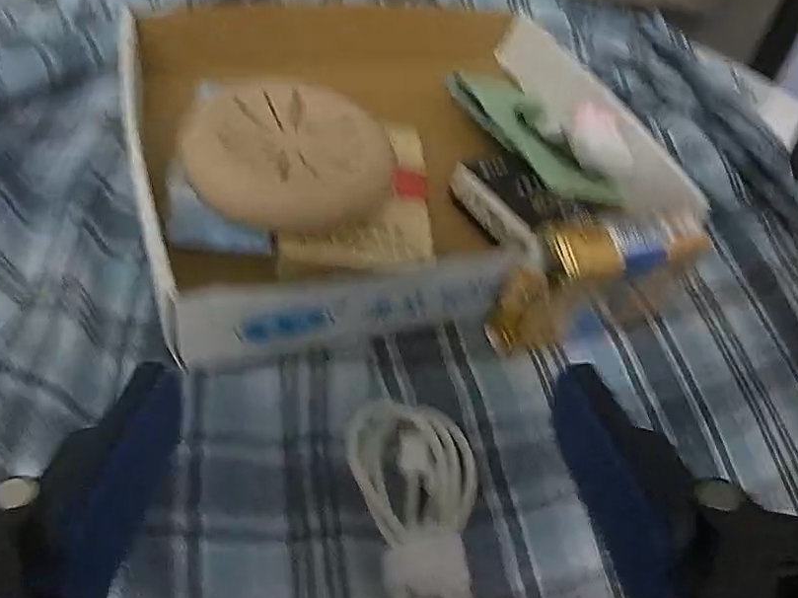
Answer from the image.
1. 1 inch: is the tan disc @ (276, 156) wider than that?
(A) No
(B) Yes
B
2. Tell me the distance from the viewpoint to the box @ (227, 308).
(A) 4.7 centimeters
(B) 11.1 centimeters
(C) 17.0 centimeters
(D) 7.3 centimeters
C
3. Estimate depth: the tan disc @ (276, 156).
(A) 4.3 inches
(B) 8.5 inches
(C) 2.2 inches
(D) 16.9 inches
B
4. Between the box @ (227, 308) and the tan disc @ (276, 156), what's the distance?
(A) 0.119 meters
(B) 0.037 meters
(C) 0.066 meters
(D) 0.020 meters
C
